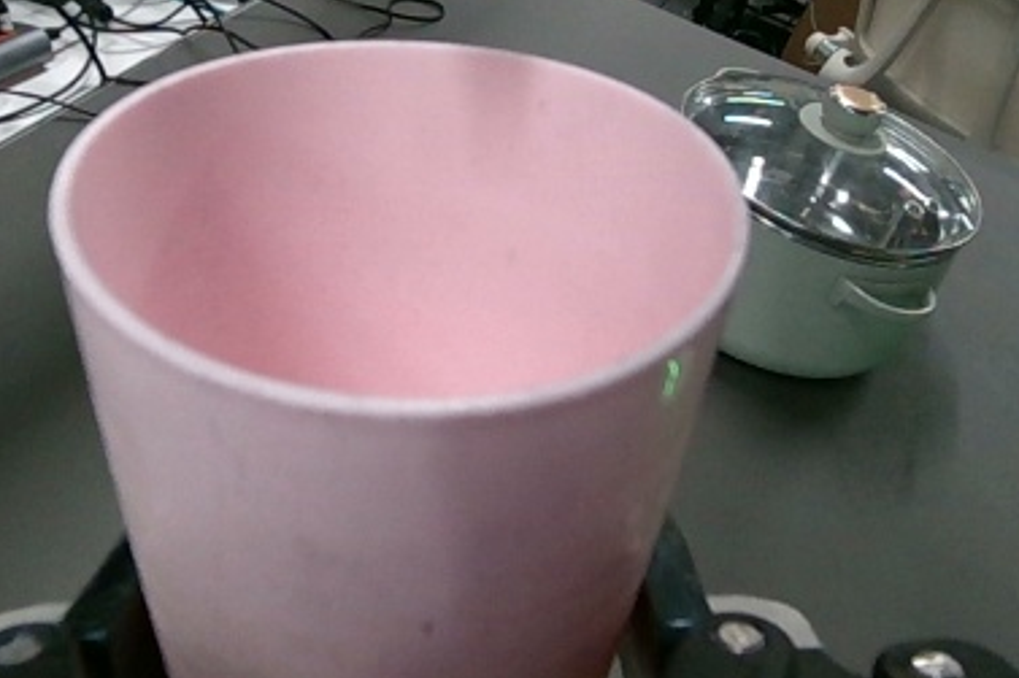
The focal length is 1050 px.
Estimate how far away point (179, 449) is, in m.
0.091
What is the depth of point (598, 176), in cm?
13.4
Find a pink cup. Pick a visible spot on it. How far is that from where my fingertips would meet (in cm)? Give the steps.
Where the fingertips would meet: pixel (407, 585), depth ≈ 16.4 cm
Pink cup: pixel (401, 287), depth ≈ 14.9 cm
Forward = object depth − fingertip depth = 14.9 − 16.4 = -1.5 cm
Right of the fingertips ≈ 0.0 cm
Down from the fingertips ≈ -4.8 cm
Total distance = √(forward² + right² + down²) = √((-1.5)² + 0.0² + (-4.8)²) = 5.0 cm
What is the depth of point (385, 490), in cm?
8.6
